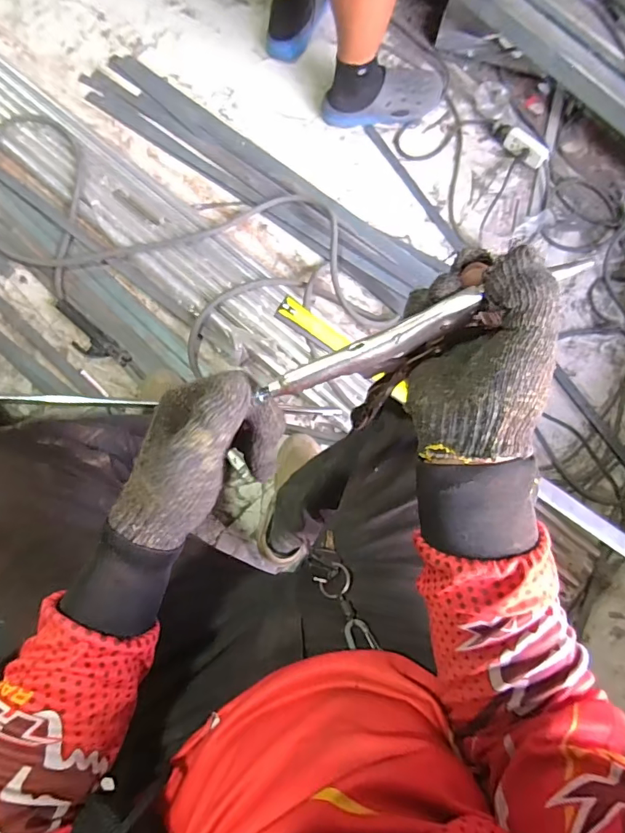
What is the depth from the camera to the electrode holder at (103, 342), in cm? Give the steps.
Opposite edges: (55, 304), (141, 376)
Actual size across the view ≈ 23.6 cm
Size in pixels = sqrt((141 - 55)^2 + (376 - 304)^2) = 112 px
Focal length ≈ 460 px
Distance = focal length * actual size / size in pixels = 460 * 23.6 / 112 = 96.9 cm
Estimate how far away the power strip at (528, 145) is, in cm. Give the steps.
Opposite edges: (507, 131), (547, 160)
Actual size across the view ≈ 11.6 cm
Size in pixels = sqrt((547 - 507)^2 + (160 - 131)^2) = 49 px
Distance = focal length * actual size / size in pixels = 460 * 11.6 / 49 = 108.9 cm
